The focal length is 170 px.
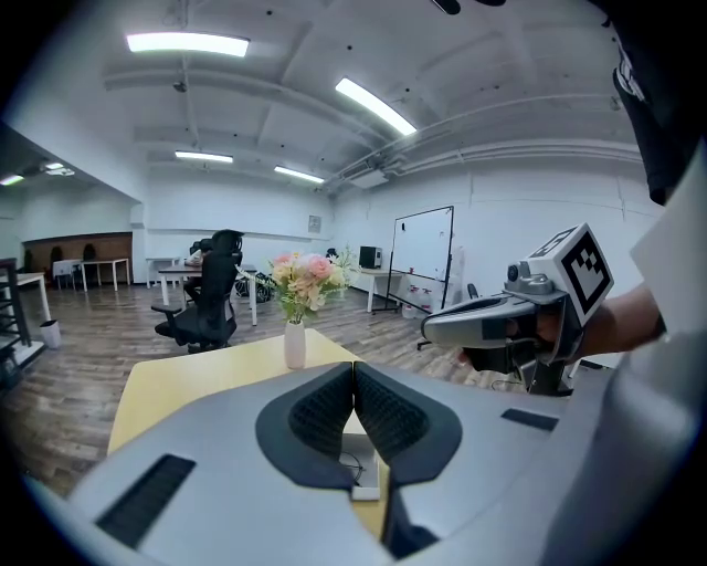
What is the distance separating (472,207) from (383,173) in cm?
211.1

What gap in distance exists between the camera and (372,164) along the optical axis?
11.127 ft

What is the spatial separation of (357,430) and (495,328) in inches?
11.33

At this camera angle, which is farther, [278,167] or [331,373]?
[278,167]

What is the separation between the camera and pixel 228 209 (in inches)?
149.60

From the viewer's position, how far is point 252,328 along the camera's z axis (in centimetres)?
200.0

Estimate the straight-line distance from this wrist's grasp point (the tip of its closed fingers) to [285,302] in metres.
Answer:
0.27

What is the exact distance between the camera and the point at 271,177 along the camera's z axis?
4.21 metres

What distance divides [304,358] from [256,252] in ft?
16.36

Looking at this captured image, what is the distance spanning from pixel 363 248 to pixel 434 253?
2044mm

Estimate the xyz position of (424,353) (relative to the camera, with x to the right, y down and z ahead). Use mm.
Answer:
(886, 900, 1881)

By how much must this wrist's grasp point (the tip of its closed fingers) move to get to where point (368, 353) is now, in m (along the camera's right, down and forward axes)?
(0.170, 0.781, 1.713)

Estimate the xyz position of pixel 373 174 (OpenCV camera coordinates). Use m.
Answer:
(0.506, -2.544, 3.615)

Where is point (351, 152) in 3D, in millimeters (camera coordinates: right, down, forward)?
(-23, -3201, 3592)

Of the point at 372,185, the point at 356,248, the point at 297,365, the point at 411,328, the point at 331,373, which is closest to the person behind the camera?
the point at 331,373

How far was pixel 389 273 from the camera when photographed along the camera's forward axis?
10.349 feet

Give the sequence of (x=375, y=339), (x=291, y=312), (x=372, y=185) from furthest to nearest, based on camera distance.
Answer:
(x=372, y=185) → (x=375, y=339) → (x=291, y=312)

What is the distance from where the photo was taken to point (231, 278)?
1.15 m

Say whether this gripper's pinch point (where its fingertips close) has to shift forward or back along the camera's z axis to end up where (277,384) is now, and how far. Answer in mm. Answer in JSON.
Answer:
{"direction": "back", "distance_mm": 37}

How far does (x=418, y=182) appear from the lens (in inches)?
135.15

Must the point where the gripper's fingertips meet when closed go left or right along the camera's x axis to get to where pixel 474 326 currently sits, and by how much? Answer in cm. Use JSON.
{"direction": "right", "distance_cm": 9.6}

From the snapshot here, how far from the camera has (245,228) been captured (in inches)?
165.69

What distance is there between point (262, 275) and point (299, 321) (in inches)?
153.59

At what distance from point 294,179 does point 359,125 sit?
2.94 metres

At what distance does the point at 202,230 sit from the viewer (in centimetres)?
345.9

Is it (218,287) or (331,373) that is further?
(218,287)

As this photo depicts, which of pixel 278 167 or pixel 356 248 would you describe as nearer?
pixel 278 167
